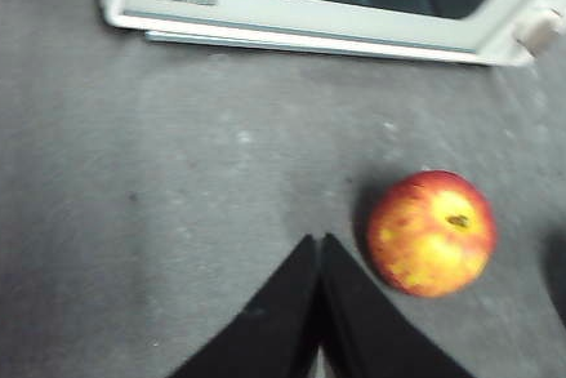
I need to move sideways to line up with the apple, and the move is 6.4 cm to the right.
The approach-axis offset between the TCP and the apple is 18.8 cm.
